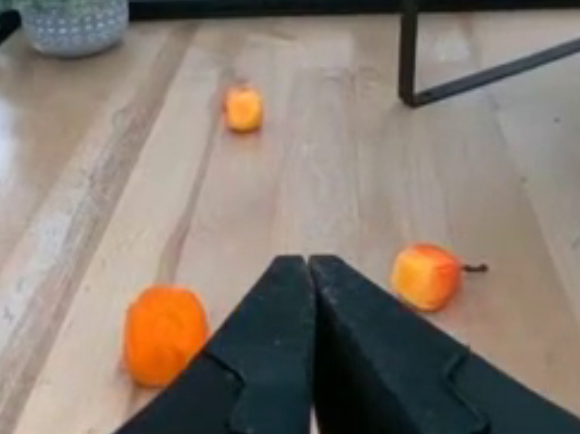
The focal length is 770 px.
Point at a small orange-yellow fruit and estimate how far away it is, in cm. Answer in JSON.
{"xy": [428, 270], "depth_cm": 34.6}
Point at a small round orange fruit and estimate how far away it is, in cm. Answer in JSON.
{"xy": [163, 320], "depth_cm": 31.9}
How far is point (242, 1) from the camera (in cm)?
73.8
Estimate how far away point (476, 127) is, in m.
0.51
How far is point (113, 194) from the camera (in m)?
0.47
